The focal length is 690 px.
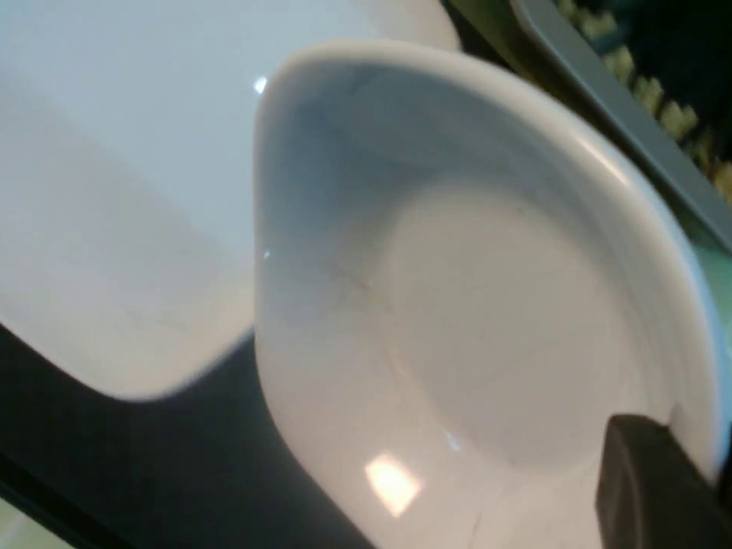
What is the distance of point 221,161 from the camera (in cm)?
32.9

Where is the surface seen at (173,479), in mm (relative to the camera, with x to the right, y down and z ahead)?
(-91, 97, 334)

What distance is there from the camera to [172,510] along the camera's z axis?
0.335m

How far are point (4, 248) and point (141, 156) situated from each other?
0.071 metres

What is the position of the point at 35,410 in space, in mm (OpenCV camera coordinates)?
(-148, 61, 323)

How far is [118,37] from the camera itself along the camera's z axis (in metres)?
0.317

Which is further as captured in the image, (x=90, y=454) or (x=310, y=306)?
(x=90, y=454)

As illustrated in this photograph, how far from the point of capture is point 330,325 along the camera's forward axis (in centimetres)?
17.8

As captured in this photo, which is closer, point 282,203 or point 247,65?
point 282,203

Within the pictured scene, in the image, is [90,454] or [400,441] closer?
[400,441]

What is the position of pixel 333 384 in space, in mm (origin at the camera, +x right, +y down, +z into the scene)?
(-8, 29, 179)

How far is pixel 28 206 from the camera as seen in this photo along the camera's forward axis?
31.7cm

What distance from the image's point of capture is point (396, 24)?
0.337 metres

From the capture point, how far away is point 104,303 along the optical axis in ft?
1.067

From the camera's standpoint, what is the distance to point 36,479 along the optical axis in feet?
1.064

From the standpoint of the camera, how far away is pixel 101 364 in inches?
12.87

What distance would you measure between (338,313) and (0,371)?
212mm

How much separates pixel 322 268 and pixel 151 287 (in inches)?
7.04

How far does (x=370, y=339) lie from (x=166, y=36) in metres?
0.208

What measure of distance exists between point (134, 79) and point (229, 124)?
4.4cm

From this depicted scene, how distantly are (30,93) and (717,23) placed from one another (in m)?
0.337
